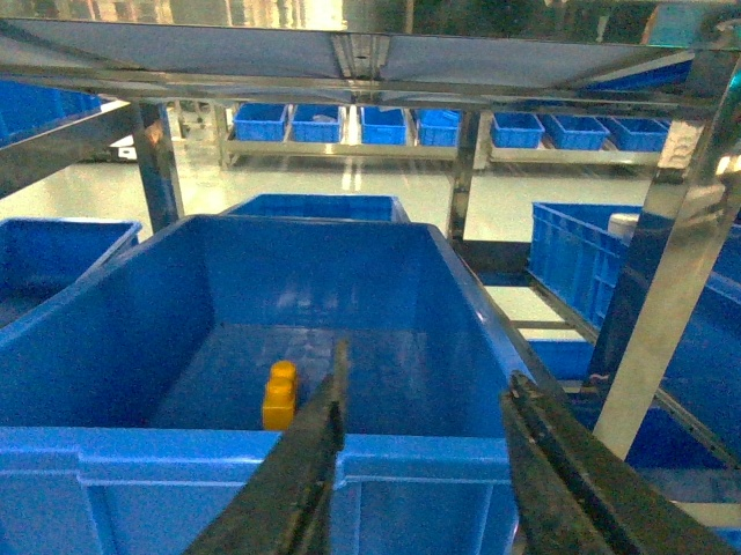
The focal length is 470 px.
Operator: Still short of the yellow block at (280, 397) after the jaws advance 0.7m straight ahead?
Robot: nope
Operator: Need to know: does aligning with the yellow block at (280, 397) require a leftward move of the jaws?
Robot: yep
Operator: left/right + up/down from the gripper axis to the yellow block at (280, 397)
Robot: 0.107m left, 0.263m down
